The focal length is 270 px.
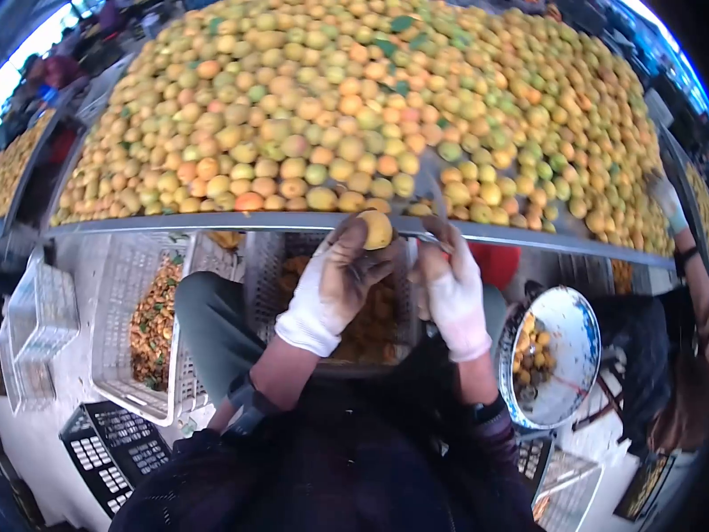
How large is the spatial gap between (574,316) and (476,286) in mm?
521

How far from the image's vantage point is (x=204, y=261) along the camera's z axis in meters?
0.642

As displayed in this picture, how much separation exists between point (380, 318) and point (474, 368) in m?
0.436

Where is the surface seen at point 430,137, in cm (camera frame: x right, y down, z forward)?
(15.1, -24.6, 46.9)

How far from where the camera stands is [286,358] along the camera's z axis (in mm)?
259

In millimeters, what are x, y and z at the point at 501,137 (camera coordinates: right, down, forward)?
(303, -256, 445)

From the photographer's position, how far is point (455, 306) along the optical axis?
0.239m

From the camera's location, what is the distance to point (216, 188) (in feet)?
1.378

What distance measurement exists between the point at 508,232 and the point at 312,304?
346 mm

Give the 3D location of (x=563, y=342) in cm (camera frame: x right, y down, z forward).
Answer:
(58.9, 20.6, 56.8)

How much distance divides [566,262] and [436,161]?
0.719 meters

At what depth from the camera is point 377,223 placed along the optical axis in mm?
273

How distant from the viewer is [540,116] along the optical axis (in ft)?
1.471

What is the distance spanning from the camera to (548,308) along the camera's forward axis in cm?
59.9

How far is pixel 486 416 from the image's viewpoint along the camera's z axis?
24.7 cm

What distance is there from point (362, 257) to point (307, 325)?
0.361ft

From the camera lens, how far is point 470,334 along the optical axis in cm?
24.3

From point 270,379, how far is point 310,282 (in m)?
0.110
